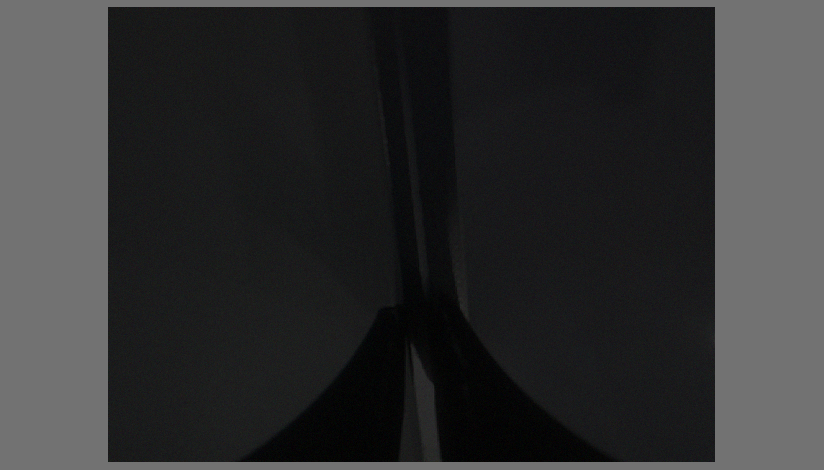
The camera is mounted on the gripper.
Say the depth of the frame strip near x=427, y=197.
around 11.5 cm

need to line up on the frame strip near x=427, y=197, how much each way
0.1 cm to the right; 4.0 cm up

